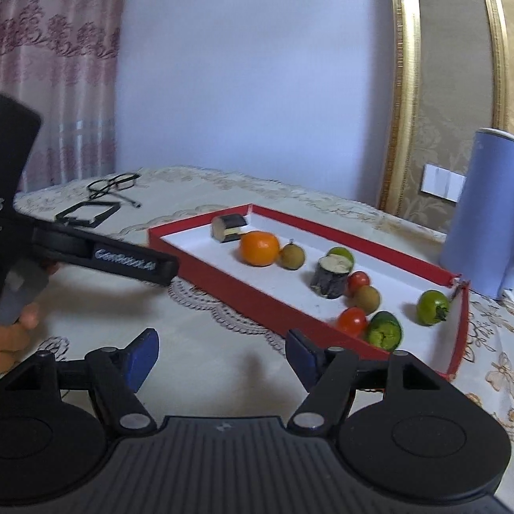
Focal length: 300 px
Would a block dropped immediately to the image-left of the cherry tomato @ (352, 322) crowd the space between the cherry tomato @ (352, 322) and the orange @ (259, 248)?
[1] yes [2] no
=> [1]
If the cherry tomato @ (352, 322) drifted to the right in the image and the orange @ (259, 248) didn't move, would the two get closer horizontally?
[1] no [2] yes
=> [1]
